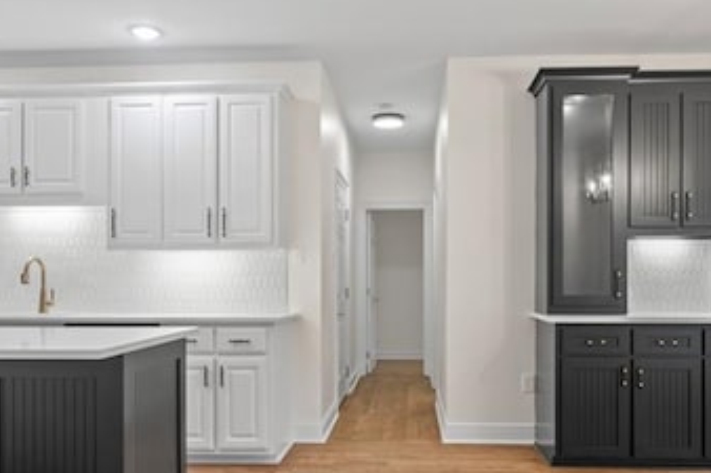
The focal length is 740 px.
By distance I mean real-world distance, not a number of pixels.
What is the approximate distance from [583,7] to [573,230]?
52.8 inches

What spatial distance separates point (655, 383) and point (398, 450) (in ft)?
5.43

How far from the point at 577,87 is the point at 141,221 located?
9.47ft

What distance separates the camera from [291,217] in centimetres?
509

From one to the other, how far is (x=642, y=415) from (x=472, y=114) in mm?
2240

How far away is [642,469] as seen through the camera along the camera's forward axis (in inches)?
168

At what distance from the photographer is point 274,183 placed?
15.6ft

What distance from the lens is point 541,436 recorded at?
467 centimetres

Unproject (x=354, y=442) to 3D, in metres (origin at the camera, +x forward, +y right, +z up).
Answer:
(5.05, 0.00, -1.41)

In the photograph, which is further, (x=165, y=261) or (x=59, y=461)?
(x=165, y=261)

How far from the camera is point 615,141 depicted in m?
4.68

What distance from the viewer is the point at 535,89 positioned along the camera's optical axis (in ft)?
16.1

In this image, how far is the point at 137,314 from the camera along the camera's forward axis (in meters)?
5.07

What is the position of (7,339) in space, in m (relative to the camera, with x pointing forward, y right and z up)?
(3.03, -1.40, -0.42)

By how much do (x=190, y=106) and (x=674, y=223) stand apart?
315 cm

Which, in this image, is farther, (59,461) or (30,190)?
(30,190)

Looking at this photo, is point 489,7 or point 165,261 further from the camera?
point 165,261

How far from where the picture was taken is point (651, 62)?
4.96 metres

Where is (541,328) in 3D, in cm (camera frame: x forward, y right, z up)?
(476, 121, -60)

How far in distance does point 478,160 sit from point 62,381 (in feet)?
10.5

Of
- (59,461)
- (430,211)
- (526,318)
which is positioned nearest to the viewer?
(59,461)

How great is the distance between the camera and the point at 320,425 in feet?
16.6

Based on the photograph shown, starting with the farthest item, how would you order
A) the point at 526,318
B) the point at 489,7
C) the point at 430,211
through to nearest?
the point at 430,211, the point at 526,318, the point at 489,7
